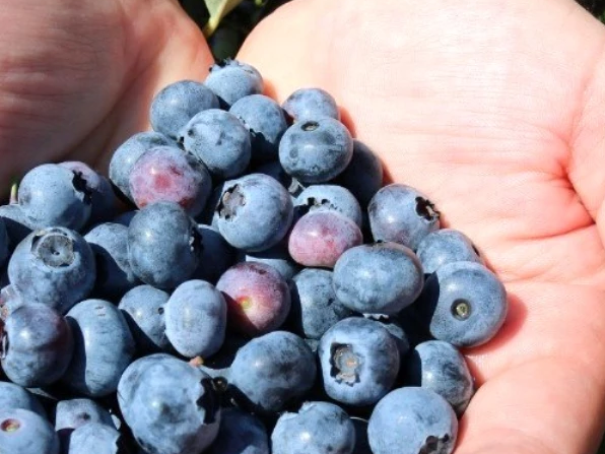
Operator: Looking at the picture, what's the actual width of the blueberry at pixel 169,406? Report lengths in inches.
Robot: about 0.7 in
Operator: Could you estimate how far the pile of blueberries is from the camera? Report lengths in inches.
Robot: about 10.5 in
